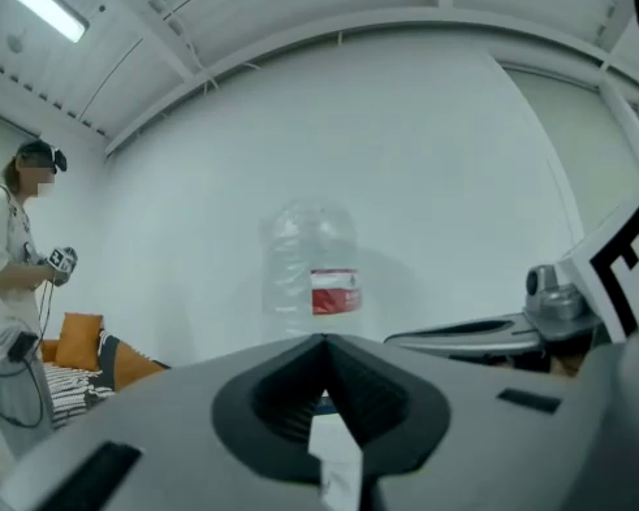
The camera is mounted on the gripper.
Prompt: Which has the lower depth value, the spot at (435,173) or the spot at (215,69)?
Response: The spot at (435,173)

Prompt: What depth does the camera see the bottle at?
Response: ~0.424 m

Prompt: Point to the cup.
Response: Can't see any cup

